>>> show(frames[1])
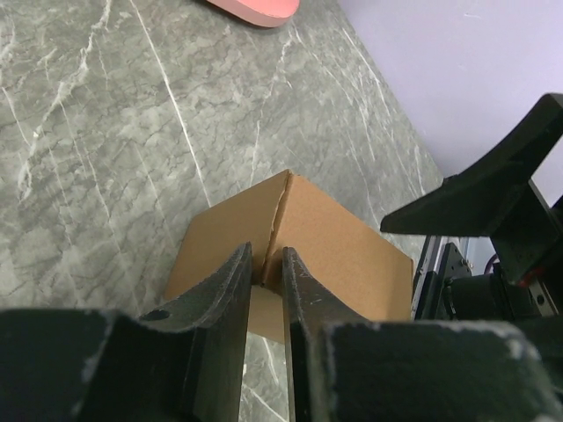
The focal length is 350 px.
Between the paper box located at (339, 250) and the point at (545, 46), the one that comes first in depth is the paper box located at (339, 250).
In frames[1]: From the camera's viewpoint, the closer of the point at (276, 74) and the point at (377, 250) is the point at (377, 250).
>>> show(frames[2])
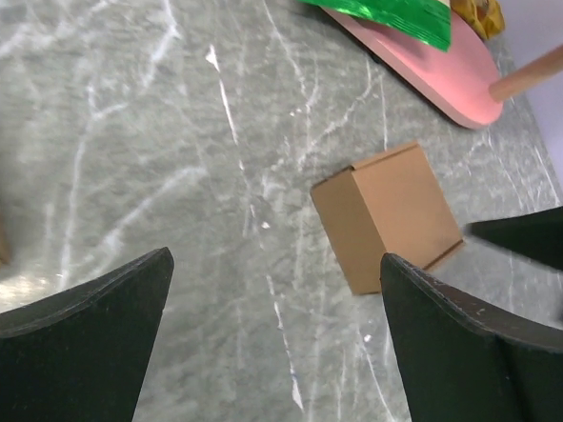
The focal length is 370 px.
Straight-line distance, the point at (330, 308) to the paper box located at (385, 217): 0.095 m.
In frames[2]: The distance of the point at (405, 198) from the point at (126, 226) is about 0.231 m.
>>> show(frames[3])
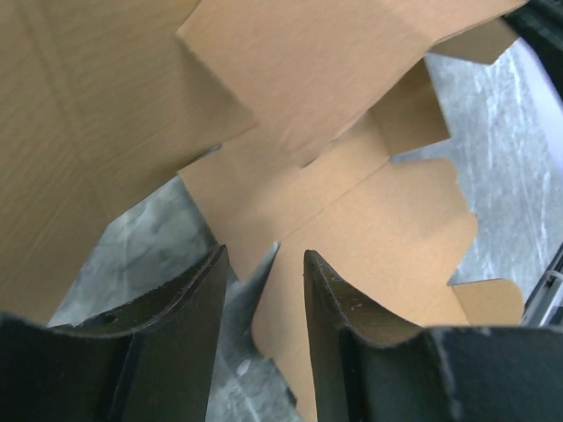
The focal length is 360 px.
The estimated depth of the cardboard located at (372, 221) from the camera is 0.228 m.
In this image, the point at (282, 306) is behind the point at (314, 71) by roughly 0.096 m.
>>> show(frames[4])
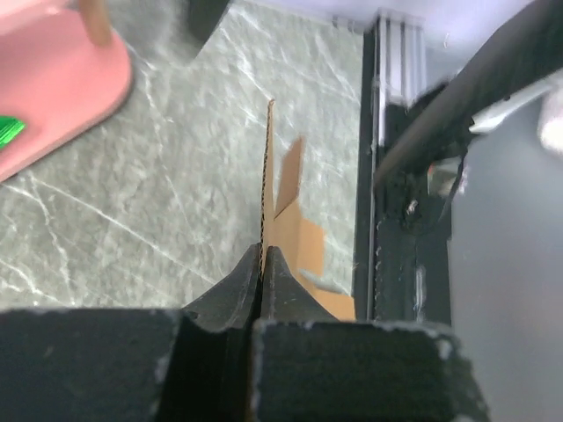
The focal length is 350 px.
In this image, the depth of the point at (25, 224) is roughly 0.391 m.
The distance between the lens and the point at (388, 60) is 0.603 m.
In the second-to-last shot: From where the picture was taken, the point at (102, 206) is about 0.133 m away.
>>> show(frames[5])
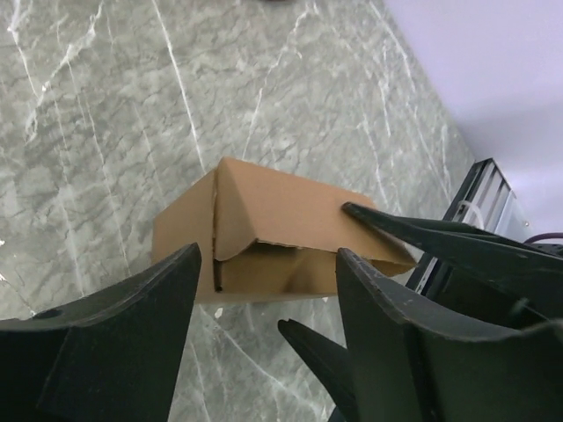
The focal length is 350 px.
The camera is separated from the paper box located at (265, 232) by 0.145 m.
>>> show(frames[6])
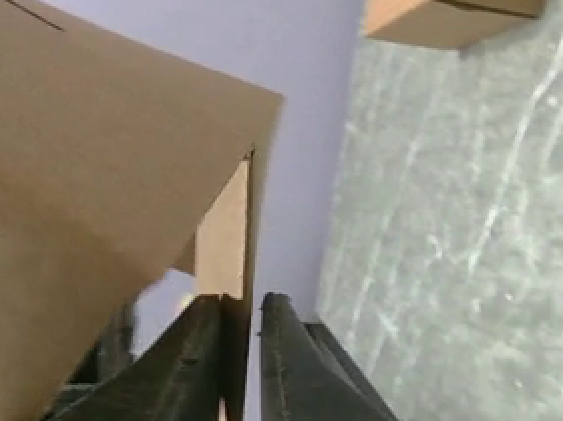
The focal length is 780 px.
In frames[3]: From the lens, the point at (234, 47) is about 0.095 m away.
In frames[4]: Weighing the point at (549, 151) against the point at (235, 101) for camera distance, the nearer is the point at (235, 101).
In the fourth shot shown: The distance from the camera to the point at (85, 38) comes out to 0.449 m.
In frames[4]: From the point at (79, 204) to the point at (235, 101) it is 0.252 m.
